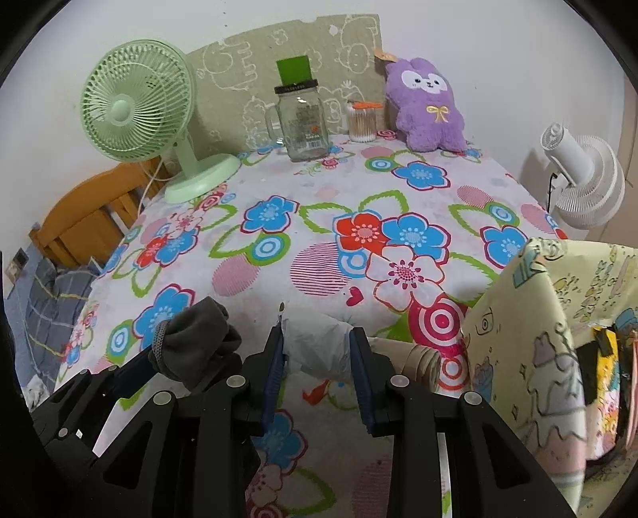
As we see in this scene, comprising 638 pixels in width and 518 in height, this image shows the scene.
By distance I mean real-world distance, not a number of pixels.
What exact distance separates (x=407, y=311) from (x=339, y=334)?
0.085 metres

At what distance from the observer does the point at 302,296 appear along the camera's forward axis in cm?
20.8

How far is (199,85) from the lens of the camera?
0.375 m

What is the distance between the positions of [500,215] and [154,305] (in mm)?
422

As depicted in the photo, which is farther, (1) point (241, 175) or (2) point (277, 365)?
(1) point (241, 175)

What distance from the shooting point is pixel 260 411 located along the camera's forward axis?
0.069 metres

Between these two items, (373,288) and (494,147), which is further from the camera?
(494,147)

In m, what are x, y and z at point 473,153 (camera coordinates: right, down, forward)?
(0.293, -0.225, 0.352)

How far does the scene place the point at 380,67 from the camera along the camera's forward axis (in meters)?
0.366

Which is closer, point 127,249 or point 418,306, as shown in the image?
point 418,306

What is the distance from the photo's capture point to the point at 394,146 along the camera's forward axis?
0.394 m

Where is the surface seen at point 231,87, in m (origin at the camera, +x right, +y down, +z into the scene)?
(-0.182, -0.399, 0.390)

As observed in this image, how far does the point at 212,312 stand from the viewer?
5.35 inches

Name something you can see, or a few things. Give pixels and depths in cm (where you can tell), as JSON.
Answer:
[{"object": "crumpled white soft bag", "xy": [315, 351], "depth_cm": 11.6}, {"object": "yellow cartoon-print bag", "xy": [550, 339]}, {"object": "purple plush toy", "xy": [429, 106], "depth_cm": 32.1}, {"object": "white fan", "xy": [582, 183]}]

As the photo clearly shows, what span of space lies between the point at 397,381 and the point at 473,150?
1.599 feet

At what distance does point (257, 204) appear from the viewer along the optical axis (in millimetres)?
325

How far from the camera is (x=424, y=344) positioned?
161 mm

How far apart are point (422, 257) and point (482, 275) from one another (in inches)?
2.39
